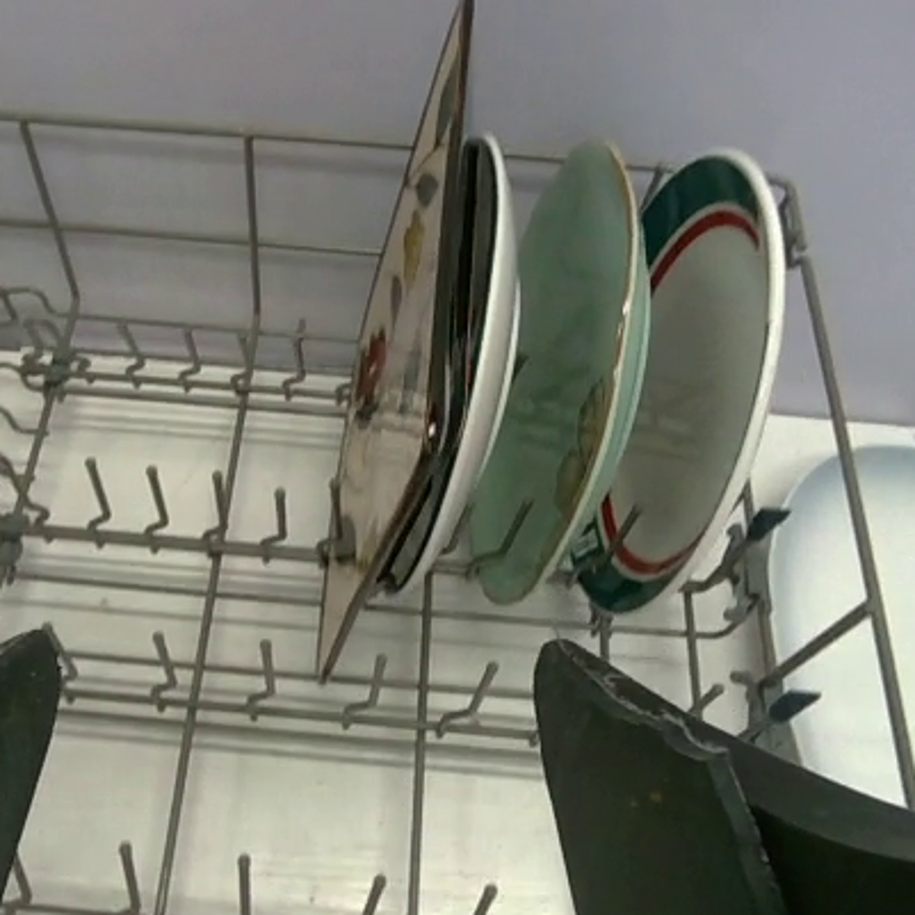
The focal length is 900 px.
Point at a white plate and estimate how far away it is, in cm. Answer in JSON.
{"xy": [496, 320], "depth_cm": 29.9}
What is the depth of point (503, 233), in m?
0.306
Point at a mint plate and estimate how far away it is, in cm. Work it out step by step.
Position in the image: (571, 366)
Edge pixels: (527, 597), (613, 149)
Size in pixels = sqrt((613 - 527)^2 + (597 - 149)^2) = 456 px
Real size ≈ 17.4 cm
Distance = focal length * real size / size in pixels = 900 * 17.4 / 456 = 34.3 cm
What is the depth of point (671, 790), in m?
0.094
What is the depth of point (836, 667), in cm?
46.8
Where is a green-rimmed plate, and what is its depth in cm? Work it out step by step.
Position in the image: (697, 343)
Edge pixels: (645, 605), (738, 151)
Size in pixels = sqrt((738 - 645)^2 + (605 - 151)^2) = 463 px
Real size ≈ 17.9 cm
Distance = focal length * real size / size in pixels = 900 * 17.9 / 463 = 34.8 cm
